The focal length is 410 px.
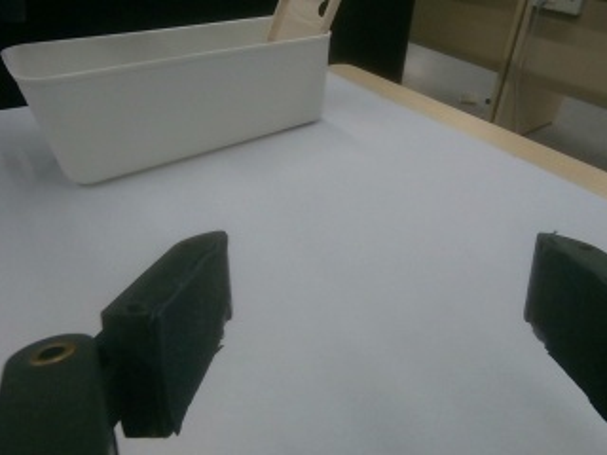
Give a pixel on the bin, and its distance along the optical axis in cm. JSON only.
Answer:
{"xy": [177, 93], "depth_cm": 35.8}

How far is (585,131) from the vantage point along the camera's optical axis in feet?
6.807

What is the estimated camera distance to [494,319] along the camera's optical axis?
0.807ft

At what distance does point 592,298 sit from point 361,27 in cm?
137.9

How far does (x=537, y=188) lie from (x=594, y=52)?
1448 millimetres

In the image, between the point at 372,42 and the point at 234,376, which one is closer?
the point at 234,376

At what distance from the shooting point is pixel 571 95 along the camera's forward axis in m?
1.513

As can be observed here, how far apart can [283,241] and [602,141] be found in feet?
7.650

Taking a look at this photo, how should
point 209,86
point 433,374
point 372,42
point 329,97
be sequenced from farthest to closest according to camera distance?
point 372,42, point 329,97, point 209,86, point 433,374

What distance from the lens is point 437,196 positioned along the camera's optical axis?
35.3 cm

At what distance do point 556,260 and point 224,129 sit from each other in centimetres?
35.6

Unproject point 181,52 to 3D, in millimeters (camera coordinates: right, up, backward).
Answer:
(-124, 179, -431)

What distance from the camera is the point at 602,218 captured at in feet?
1.060

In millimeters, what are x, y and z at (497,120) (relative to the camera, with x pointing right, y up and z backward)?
(900, 497, -1829)

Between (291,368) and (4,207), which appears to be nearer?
(291,368)

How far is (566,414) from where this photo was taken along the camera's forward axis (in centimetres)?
19.7

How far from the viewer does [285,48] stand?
389mm

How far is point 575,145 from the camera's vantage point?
1962 mm
